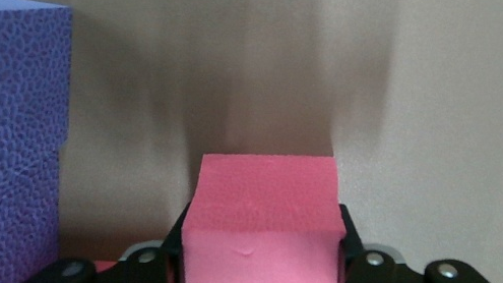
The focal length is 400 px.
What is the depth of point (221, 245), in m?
0.12
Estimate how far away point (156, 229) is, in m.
0.18
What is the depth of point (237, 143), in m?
0.17
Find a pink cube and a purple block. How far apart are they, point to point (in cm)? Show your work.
Pink cube: pixel (264, 229), depth ~ 12.6 cm
Purple block: pixel (16, 39), depth ~ 12.9 cm
Gap in the image plane ~ 10.3 cm
Depth gap = 12.9 - 12.6 = 0.3 cm
Straight-line distance = sqrt(gap in the image plane**2 + depth gap**2) = sqrt(10.3**2 + 0.3**2) = 10.3 cm
